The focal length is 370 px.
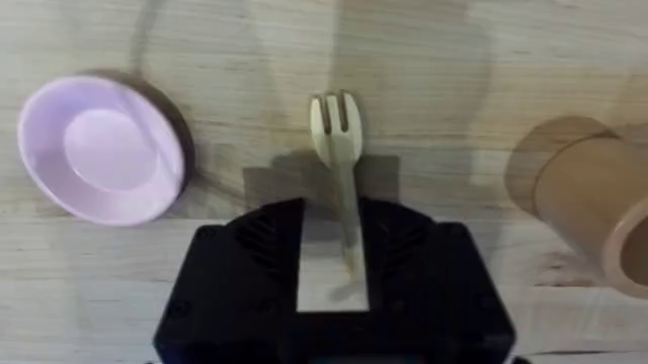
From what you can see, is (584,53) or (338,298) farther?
(338,298)

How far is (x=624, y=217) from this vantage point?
0.490ft

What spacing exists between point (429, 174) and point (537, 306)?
126 mm

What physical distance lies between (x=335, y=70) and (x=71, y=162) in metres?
0.14

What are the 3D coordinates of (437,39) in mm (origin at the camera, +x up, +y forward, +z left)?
(64, 173, -51)

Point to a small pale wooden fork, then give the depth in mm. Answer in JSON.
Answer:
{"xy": [340, 161], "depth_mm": 188}

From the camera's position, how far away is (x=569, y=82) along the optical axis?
183 mm

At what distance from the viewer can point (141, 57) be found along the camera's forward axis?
174mm

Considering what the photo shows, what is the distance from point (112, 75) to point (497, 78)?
0.19m

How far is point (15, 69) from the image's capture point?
0.17 meters

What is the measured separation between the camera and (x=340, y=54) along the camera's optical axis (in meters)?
0.17

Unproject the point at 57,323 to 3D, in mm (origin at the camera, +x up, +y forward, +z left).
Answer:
(-96, 241, 177)

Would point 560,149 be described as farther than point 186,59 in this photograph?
Yes

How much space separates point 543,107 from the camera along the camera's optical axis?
0.19 m

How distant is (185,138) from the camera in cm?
18.9

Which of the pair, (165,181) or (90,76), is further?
(165,181)

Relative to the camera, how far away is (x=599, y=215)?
0.523 feet

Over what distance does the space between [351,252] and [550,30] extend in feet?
0.49
